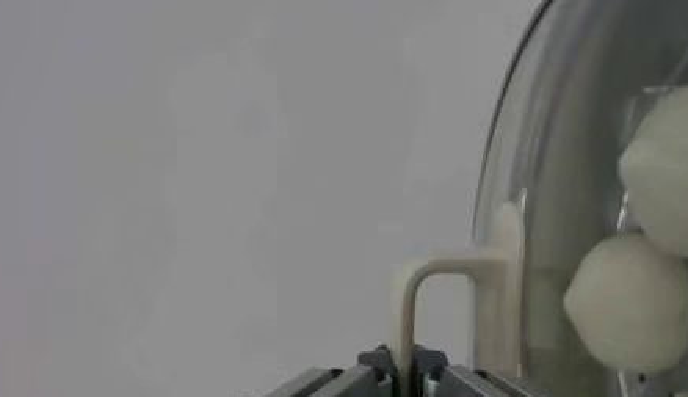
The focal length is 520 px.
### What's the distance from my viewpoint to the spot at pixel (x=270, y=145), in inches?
It's about 20.4 inches away.

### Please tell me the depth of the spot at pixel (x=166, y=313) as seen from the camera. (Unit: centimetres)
It's 53.4 centimetres away.

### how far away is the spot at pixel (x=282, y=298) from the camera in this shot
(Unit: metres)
0.522 metres, roughly.

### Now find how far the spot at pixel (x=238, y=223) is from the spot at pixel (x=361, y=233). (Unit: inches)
4.8 inches

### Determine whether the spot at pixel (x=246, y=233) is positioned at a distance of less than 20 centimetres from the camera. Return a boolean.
false

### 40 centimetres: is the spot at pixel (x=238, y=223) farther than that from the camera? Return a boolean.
true

